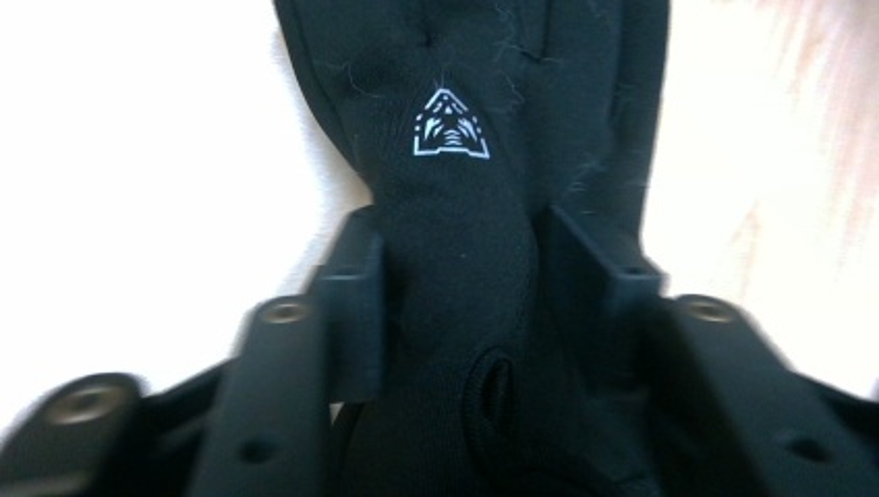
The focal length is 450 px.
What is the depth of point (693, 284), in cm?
12.6
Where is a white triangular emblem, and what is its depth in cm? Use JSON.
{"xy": [450, 125], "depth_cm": 9.3}
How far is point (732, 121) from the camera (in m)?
0.143
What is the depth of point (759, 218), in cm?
13.6
